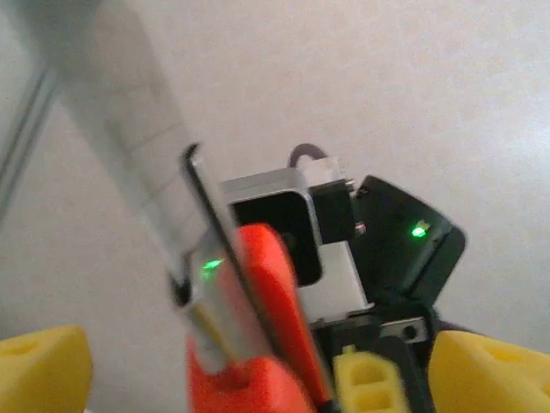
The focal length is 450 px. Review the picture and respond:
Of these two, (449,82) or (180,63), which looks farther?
(180,63)

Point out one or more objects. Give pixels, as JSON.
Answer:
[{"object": "orange-and-black plastic utility knife", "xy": [252, 398]}]

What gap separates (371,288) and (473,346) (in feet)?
0.523

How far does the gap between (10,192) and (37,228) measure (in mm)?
74

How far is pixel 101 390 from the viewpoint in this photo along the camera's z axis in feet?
2.477

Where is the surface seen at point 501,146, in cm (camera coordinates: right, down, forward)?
(32.8, -8.7, 66.7)

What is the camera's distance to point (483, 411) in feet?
0.250

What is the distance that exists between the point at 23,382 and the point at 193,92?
68.2 centimetres

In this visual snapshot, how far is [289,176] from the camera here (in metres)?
0.176

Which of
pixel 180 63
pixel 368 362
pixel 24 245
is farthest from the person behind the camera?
pixel 24 245

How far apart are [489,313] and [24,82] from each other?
0.802 meters

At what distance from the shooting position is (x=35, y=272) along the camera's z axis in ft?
2.494

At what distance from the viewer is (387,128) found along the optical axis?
68.3cm

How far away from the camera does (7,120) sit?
69.9 centimetres

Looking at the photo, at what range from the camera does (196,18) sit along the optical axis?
0.703 meters

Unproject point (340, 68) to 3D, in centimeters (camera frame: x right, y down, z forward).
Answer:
(9.7, -20.8, 68.5)

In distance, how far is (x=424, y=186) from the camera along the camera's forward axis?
2.238 feet

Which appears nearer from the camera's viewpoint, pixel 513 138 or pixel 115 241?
pixel 513 138
